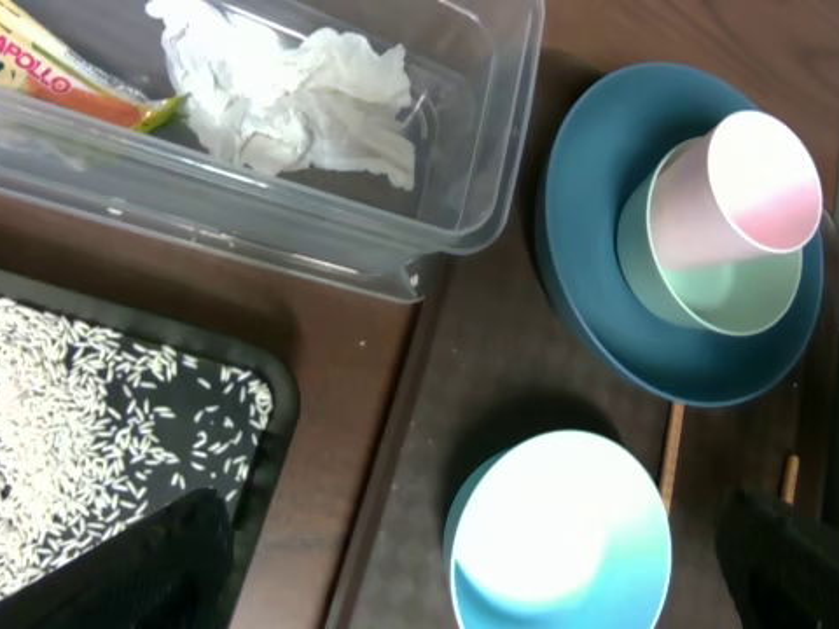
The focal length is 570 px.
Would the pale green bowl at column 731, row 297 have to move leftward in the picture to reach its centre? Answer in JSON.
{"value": "yes"}
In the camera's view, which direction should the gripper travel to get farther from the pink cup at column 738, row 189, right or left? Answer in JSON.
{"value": "left"}
